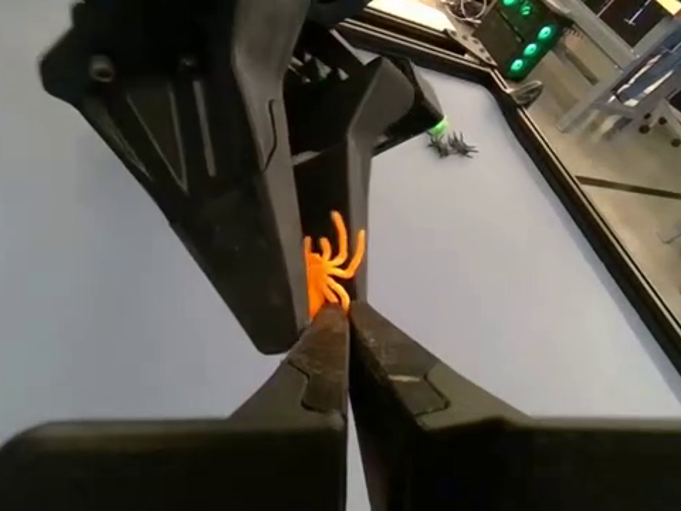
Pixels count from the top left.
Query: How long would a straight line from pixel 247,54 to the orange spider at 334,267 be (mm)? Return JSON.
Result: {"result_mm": 55}
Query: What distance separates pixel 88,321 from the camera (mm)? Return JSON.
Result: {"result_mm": 205}
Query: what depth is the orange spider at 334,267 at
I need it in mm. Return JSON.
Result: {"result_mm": 119}
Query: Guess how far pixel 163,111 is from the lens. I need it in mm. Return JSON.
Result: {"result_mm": 108}
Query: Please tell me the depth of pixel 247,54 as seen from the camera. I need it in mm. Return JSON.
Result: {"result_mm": 102}
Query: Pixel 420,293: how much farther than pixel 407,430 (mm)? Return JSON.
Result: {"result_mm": 262}
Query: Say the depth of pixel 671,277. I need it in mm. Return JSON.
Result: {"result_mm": 2694}
